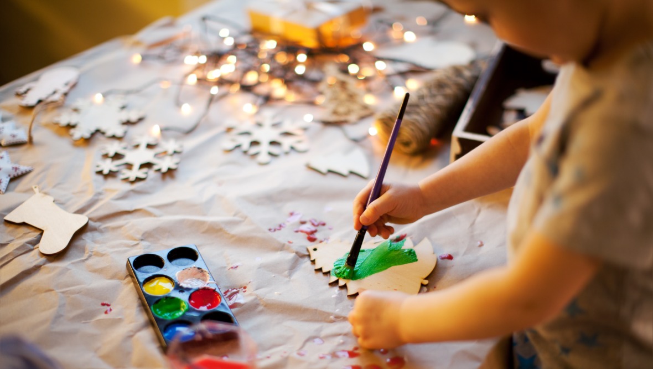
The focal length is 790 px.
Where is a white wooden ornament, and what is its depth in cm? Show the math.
Location: (380, 279)
Edge pixels: (311, 260), (432, 270)
Span in pixels = √((432 − 311)² + (270 − 260)²) = 121 px
Real span ≈ 9.9 cm
Distance = focal length × real span / span in pixels = 790 × 9.9 / 121 = 64.6 cm
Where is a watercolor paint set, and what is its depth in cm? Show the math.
Location: (177, 290)
Edge pixels: (137, 255), (236, 324)
Span in pixels = √((236 − 137)² + (324 − 255)²) = 121 px
Real span ≈ 9.4 cm
Distance = focal length × real span / span in pixels = 790 × 9.4 / 121 = 61.4 cm
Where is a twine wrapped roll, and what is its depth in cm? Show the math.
Location: (431, 108)
Edge pixels: (384, 141), (483, 61)
Span in pixels = √((483 − 384)² + (141 − 61)²) = 127 px
Real span ≈ 12.8 cm
Distance = focal length × real span / span in pixels = 790 × 12.8 / 127 = 79.6 cm
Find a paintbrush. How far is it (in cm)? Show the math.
Location: (373, 195)
Edge pixels: (344, 277), (408, 94)
Span in pixels = √((408 − 344)² + (277 − 94)²) = 194 px
Real span ≈ 15.8 cm
Distance = focal length × real span / span in pixels = 790 × 15.8 / 194 = 64.3 cm
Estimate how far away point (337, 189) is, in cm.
73.9
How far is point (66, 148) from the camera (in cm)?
77.2
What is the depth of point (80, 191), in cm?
71.9
